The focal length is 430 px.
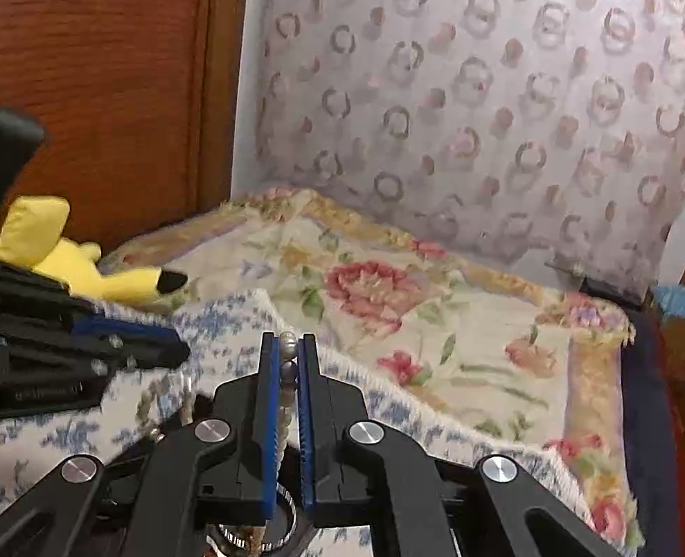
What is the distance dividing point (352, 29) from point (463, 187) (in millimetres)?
918

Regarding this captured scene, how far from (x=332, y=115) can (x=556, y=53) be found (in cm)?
113.6

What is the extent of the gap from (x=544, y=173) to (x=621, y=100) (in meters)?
0.52

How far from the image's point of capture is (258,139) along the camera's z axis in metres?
2.23

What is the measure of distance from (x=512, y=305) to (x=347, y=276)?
18.89 inches

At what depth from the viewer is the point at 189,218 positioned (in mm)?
1327

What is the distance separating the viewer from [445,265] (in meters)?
1.27

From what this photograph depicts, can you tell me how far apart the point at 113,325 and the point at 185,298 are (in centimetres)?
72.1

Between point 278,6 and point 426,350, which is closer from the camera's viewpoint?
point 426,350

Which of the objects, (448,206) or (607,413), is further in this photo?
(448,206)

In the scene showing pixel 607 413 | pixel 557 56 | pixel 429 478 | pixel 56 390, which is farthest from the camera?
pixel 557 56

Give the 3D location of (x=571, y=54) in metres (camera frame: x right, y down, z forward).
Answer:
(1.031, -0.928, 1.474)

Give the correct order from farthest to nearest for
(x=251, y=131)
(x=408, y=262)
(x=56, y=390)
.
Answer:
(x=251, y=131)
(x=408, y=262)
(x=56, y=390)

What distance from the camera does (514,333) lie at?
1035 mm

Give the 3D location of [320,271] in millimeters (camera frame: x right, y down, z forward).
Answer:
(-59, -17, 1142)

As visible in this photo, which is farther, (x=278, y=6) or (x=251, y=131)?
(x=251, y=131)

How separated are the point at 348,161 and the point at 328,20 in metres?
0.72

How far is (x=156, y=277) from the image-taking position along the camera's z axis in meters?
0.71

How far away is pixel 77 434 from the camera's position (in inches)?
11.59

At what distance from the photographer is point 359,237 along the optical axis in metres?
1.35

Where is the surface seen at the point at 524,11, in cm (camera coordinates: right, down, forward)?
(84.0, -112.5, 147.4)

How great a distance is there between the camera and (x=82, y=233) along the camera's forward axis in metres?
0.94

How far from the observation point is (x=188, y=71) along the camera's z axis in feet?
3.57
